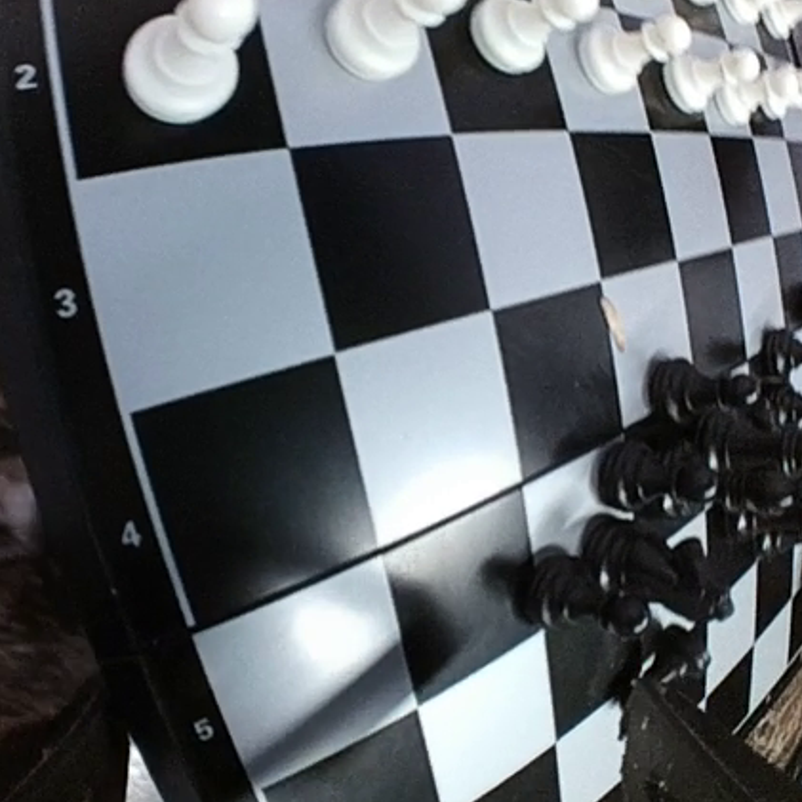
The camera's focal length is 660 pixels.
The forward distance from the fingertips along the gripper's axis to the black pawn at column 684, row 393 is 5.8 centimeters.
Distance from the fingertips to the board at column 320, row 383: 5.5 centimeters.
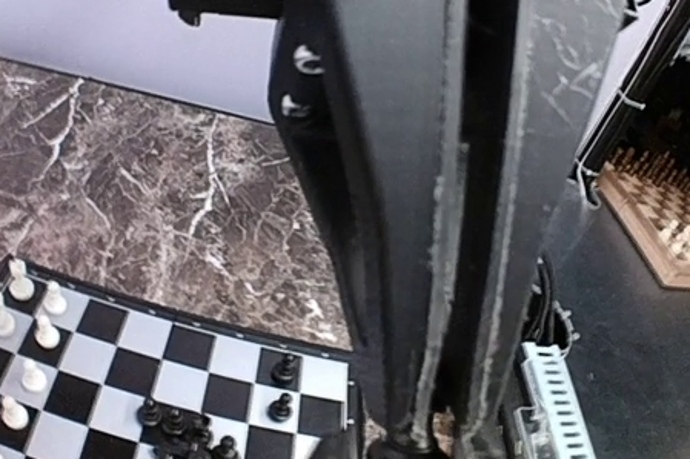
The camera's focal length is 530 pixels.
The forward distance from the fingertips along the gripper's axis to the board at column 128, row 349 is 16.8 centimeters.
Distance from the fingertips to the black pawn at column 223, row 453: 22.3 centimeters.
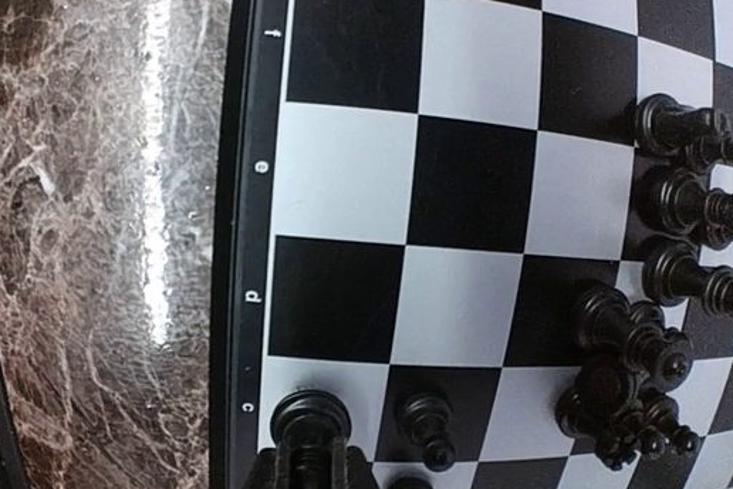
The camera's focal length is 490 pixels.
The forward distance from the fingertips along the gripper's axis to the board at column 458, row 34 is 5.5 centimeters.
